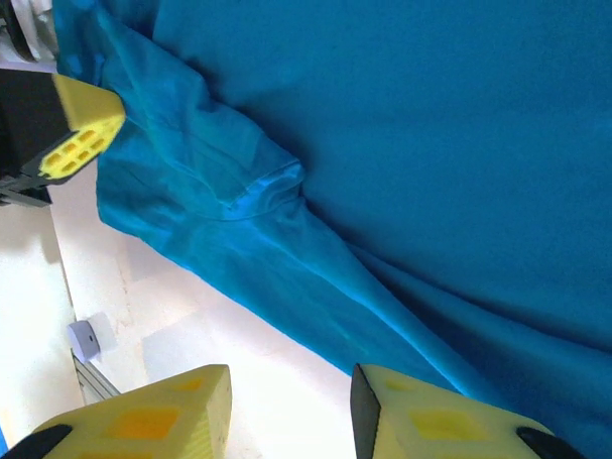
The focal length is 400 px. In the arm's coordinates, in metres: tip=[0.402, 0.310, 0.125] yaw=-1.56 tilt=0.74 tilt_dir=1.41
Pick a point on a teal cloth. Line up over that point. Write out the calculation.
Teal cloth: pixel (411, 217)
Spot straight below the gripper: (457, 259)
Error right in the image ≈ -0.022 m
Error up in the image ≈ 0.014 m
Image right, in the arm's axes = (cos(yaw), sin(yaw)) = (cos(-1.56), sin(-1.56)) = (0.011, -1.000)
Image up, in the arm's axes = (-sin(yaw), cos(yaw)) = (1.000, 0.011)
Move = error right × image right + error up × image up = -0.022 × (0.011, -1.000) + 0.014 × (1.000, 0.011) = (0.014, 0.022) m
New position = tip + move = (0.402, 0.310) + (0.014, 0.022) = (0.416, 0.332) m
Length of the move = √(0.014² + 0.022²) = 0.026 m
Lined up to begin with (within 0.02 m)? 0.026 ≥ 0.02, so no
